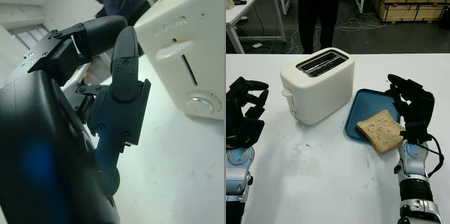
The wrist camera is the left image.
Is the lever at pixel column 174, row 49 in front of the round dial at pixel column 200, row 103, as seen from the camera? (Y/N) Y
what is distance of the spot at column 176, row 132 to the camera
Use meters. Approx. 0.247 meters
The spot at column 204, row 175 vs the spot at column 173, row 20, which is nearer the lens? The spot at column 173, row 20
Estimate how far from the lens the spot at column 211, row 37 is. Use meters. Approx. 0.137 meters
